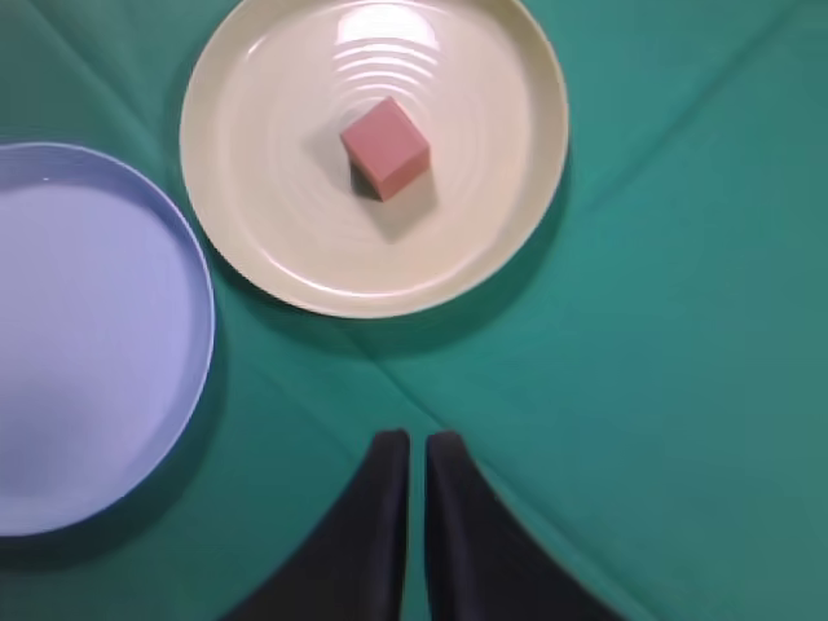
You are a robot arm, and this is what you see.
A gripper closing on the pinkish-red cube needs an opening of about 3.7 cm.
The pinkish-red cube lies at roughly 32.7 cm from the camera.
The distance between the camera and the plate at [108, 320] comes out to 35.0 cm.
